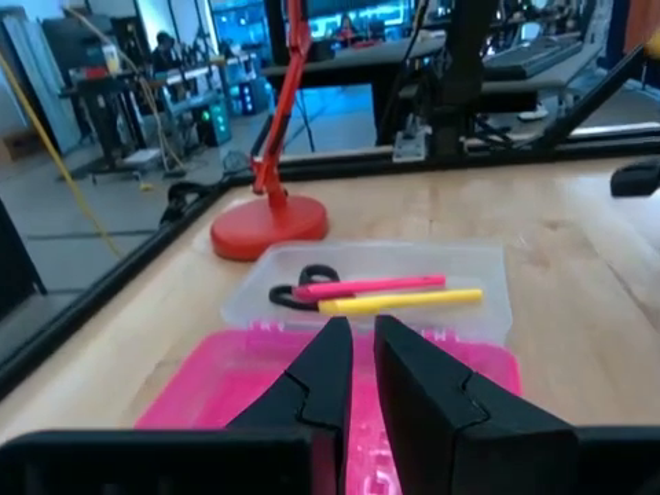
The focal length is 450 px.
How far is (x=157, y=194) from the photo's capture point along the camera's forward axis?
372.2 centimetres

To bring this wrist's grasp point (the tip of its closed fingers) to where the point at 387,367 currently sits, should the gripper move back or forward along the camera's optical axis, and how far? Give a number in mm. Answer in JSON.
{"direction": "back", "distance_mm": 18}

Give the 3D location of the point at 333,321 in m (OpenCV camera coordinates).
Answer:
(0.001, 0.017, 0.104)

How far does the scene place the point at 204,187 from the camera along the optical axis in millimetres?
735

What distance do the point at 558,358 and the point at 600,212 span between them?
0.267 metres

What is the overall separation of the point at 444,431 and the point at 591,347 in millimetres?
321

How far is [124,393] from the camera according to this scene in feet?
1.152

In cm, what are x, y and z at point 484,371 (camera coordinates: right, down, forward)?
(10.4, 8.4, 30.0)

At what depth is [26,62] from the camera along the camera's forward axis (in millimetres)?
4148

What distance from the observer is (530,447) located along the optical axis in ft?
0.140

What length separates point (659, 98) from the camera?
3621mm

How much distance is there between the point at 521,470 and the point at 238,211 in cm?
58.4

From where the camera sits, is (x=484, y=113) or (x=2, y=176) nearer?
(x=484, y=113)

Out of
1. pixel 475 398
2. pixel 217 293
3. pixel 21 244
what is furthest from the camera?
pixel 21 244

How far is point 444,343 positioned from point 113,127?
14.921 feet

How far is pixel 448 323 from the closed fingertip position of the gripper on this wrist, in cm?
26.7

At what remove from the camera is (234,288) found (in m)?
0.477

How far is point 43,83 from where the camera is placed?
13.993ft

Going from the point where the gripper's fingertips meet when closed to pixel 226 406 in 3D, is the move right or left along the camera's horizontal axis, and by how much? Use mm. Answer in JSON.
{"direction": "left", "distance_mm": 82}

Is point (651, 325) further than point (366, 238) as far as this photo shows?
No

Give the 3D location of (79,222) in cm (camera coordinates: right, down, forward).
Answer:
(-197.1, -19.9, 342.0)

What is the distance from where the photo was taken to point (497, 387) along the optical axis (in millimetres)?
70

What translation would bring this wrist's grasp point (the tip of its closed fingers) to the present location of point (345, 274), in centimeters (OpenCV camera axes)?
(0.9, 0.7, 34.1)

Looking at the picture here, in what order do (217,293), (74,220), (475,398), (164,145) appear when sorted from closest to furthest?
(475,398)
(217,293)
(74,220)
(164,145)

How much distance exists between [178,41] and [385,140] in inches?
166.92

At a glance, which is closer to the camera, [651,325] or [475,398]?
[475,398]

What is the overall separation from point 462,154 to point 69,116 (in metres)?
5.101
